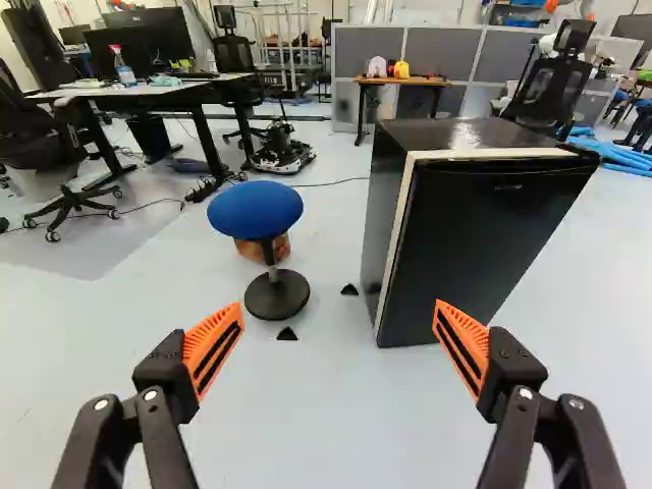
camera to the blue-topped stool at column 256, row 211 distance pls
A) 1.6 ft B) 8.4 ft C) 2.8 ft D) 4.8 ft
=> C
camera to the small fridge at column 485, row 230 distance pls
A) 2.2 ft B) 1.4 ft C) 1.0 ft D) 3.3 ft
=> A
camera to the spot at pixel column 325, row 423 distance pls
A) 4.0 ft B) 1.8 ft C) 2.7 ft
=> C
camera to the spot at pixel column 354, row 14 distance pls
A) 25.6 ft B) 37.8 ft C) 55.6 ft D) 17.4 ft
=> D
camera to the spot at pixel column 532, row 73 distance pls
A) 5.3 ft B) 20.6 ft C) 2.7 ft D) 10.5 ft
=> A
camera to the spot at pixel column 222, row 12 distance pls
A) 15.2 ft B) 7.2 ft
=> B
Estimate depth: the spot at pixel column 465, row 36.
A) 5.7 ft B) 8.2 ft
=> B
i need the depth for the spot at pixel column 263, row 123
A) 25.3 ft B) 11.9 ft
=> B
